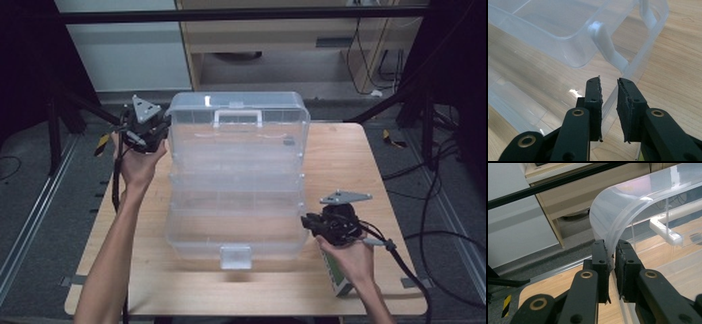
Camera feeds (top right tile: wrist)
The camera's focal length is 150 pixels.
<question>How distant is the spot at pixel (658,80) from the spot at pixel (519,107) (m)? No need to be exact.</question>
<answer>Around 0.22 m.</answer>
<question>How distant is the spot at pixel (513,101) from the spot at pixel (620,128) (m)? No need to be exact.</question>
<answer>Around 0.18 m.</answer>
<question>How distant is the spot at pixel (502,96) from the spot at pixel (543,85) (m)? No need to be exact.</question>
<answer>Around 0.07 m.</answer>
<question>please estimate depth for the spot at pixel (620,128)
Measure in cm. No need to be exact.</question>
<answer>Around 19 cm.</answer>
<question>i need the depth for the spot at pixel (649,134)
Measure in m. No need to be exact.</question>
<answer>Around 0.07 m.</answer>
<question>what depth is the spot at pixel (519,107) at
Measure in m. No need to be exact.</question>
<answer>Around 0.23 m.</answer>
